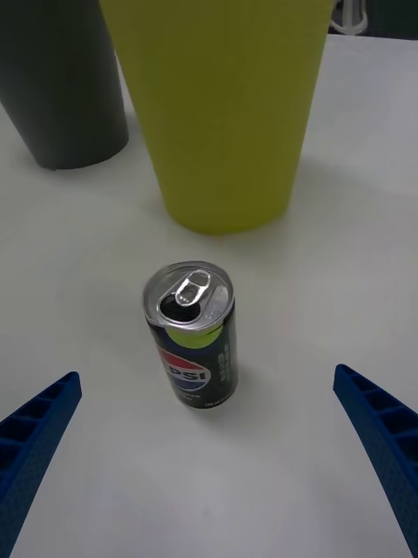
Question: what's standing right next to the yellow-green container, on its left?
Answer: a dark grey container is standing to the left of it.

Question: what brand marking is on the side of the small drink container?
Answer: it has a pepsi logo on its side.

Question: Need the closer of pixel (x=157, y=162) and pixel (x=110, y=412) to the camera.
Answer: pixel (x=110, y=412)

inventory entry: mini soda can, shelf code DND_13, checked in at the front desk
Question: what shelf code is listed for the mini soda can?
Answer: the shelf code listed is DND_13.

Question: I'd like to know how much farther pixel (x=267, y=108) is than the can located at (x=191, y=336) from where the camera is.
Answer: 3.6 inches

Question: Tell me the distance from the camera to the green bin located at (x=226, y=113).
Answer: 10.6 inches

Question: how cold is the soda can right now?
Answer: i can't tell how cold it is from a photo.

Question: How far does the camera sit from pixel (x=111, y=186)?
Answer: 18.5 inches

